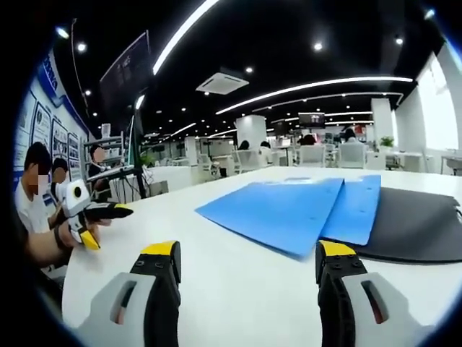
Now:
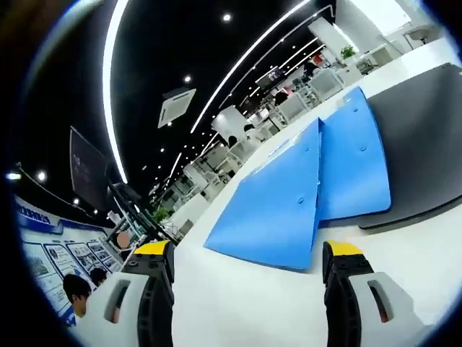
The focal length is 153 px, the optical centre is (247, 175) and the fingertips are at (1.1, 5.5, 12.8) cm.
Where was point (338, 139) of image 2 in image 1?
[348, 198]
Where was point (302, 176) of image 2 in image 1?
[317, 205]
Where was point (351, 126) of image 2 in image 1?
[361, 196]
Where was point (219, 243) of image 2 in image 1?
[212, 213]
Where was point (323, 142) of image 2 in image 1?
[338, 194]
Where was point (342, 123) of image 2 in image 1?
[355, 191]
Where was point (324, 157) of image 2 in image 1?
[336, 203]
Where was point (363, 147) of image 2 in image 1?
[363, 210]
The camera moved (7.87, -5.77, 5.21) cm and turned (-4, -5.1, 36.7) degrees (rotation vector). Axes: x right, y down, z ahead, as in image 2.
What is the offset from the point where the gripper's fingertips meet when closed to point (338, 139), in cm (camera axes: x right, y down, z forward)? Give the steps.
Match in image 1: (348, 198)
Lens distortion: too large to triangulate
Depth by eye: about 18.7 cm
Right of the camera: about 12.9 cm
Down from the camera: about -5.1 cm
Offset = (right, down, depth) - fingertips = (12.9, -5.1, 18.7) - (1.1, 5.5, 12.8) = (11.8, -10.6, 5.9) cm
Would the fingertips close on that exact spot? no
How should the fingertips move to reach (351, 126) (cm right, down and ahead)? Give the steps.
Match in image 1: (361, 196)
Lens distortion: too large to triangulate
Depth by eye: about 17.2 cm
Right of the camera: about 14.8 cm
Down from the camera: about -7.0 cm
Offset = (right, down, depth) - fingertips = (14.8, -7.0, 17.2) - (1.1, 5.5, 12.8) = (13.7, -12.5, 4.4) cm
Would the fingertips close on that exact spot? no
